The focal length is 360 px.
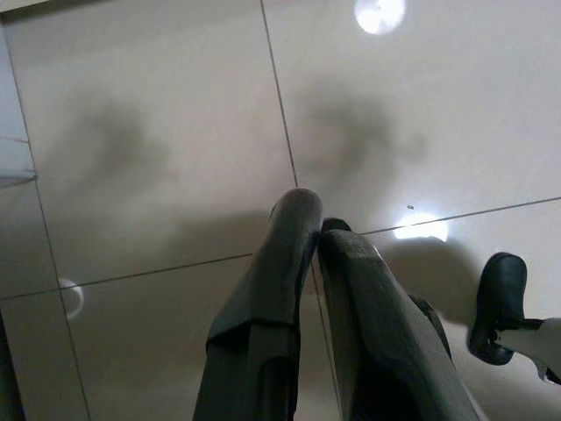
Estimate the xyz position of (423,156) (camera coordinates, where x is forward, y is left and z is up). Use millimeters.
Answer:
(611, -248, 93)

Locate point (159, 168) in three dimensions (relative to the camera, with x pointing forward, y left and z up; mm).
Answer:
(660, 227, 77)

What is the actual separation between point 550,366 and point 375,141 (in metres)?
0.40

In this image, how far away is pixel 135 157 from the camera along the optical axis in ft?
2.17

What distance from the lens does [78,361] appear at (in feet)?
2.39

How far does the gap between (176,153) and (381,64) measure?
0.40m

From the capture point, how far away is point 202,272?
672 mm

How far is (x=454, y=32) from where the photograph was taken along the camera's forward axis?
0.59 meters

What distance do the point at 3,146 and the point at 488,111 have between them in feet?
2.81

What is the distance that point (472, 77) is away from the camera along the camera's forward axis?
1.959ft

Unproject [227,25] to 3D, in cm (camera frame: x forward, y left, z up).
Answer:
(62.7, 9.5, 32.9)

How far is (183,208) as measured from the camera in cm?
66.3

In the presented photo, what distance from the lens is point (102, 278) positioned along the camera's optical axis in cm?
69.9

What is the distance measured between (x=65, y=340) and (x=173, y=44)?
628mm

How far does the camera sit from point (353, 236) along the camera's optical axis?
0.287ft

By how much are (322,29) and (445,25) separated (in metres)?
0.21

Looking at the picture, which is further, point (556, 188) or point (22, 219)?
point (22, 219)

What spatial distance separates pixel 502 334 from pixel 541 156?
305 mm

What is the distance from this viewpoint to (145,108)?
0.65 metres
